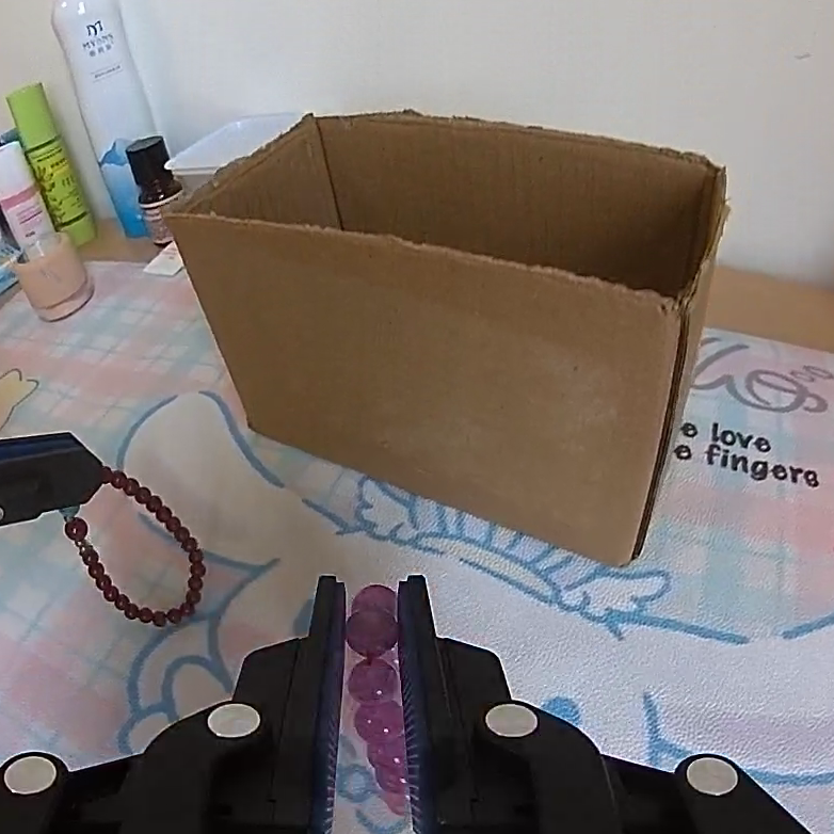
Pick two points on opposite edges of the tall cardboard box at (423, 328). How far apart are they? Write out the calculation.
True size ≈ 14.5 cm
Edge pixels: (389, 482), (469, 120)
Size in the image = sqrt((469 - 389)^2 + (482 - 120)^2) = 371 px
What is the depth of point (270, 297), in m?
0.217
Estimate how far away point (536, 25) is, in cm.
31.4
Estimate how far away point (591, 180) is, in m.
0.217
